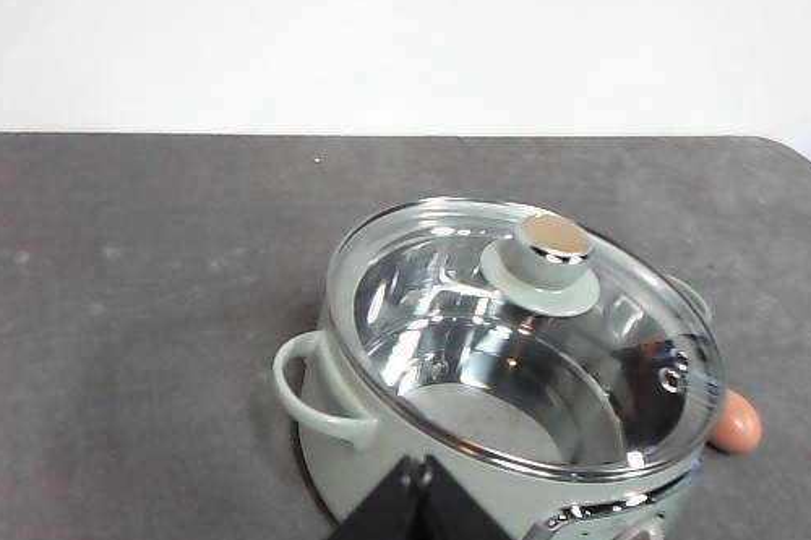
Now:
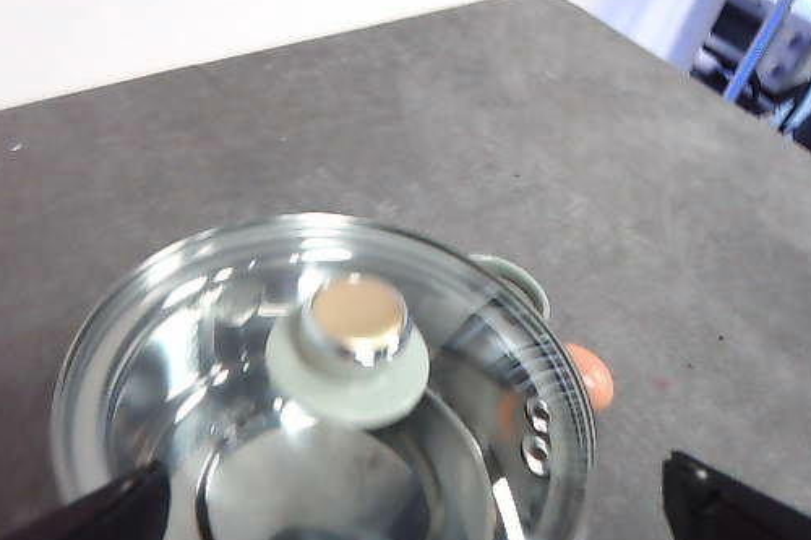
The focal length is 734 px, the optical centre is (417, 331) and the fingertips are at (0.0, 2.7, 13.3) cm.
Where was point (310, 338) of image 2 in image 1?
[517, 243]
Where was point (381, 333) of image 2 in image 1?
[569, 252]
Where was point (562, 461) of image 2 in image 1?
[691, 400]
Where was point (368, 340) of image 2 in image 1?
[559, 251]
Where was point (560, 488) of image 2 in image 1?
[686, 423]
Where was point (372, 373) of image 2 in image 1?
[554, 279]
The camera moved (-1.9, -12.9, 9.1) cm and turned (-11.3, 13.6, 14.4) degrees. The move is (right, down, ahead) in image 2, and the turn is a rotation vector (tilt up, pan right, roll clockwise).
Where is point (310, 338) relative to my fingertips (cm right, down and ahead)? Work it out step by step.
Same point in image 1: (517, 243)
Lens distortion: small
With the camera's turn undone = (517, 243) rotated by (11.3, -13.6, -14.4) degrees = (299, 90)
Parallax in y = 90 − 338 = -248 px
Pixels from centre = 90 − 331 = -241 px
Depth = (focal length × move down − pixels from centre × move ahead) / parallax = (734 × (-12.9) − (-241) × 9.1) / (-248) = (-9468.6 − (-2193.1)) / (-248) = -7275.5 / (-248) = 29.3 cm
Right of the camera = (x − centre x) × depth / focal length = (310 − 417) × 29.3 / 734 = -4.3 cm
Down from the camera = (y − centre y) × depth / focal length = (338 − 331) × 29.3 / 734 = 0.3 cm
Offset = (right, down, depth) − fingertips = (-4.3, 0.3, 29.3) − (0.0, 2.7, 13.3) = (-4.3, -2.4, 16.0) cm
Would the fingertips close on that exact spot? no
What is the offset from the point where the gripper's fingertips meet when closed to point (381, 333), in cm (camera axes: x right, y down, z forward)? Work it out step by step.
Same point in image 1: (569, 252)
Lens distortion: small
With the camera's turn undone = (569, 252) rotated by (11.3, -13.6, -14.4) degrees = (353, 89)
Parallax in y = 89 − 333 = -244 px
Pixels from centre = 89 − 331 = -242 px
Depth = (focal length × move down − pixels from centre × move ahead) / parallax = (734 × (-12.9) − (-242) × 9.1) / (-244) = (-9468.6 − (-2202.2)) / (-244) = -7266.4 / (-244) = 29.8 cm
Right of the camera = (x − centre x) × depth / focal length = (381 − 417) × 29.8 / 734 = -1.5 cm
Down from the camera = (y − centre y) × depth / focal length = (333 − 331) × 29.8 / 734 = 0.1 cm
Offset = (right, down, depth) − fingertips = (-1.5, 0.1, 29.8) − (0.0, 2.7, 13.3) = (-1.5, -2.6, 16.5) cm
Would the fingertips close on that exact spot? no
